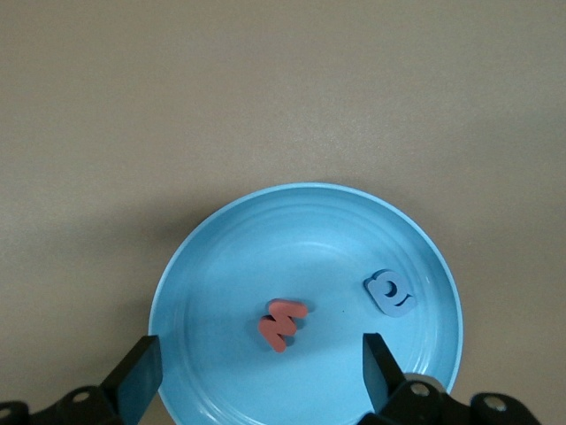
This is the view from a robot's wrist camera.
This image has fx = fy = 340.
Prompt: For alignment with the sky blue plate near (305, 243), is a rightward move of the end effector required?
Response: yes

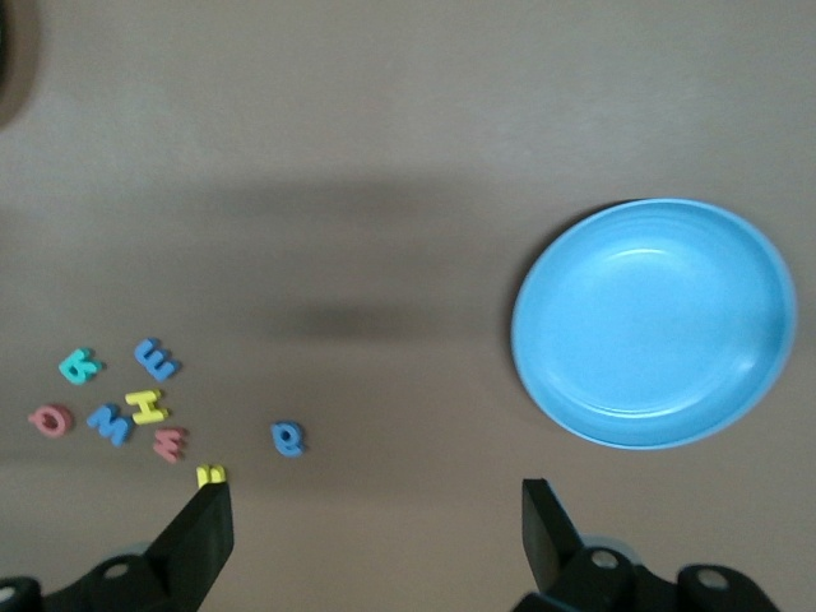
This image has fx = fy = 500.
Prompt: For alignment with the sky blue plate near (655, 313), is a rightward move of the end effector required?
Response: yes

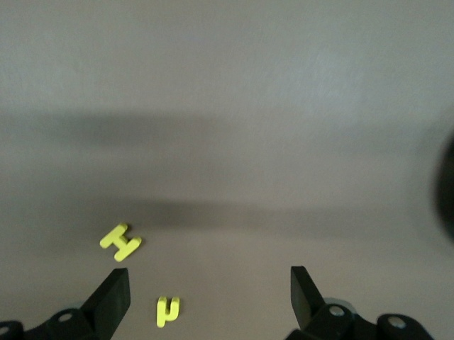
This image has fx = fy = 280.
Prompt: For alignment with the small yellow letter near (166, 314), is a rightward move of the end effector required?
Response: no

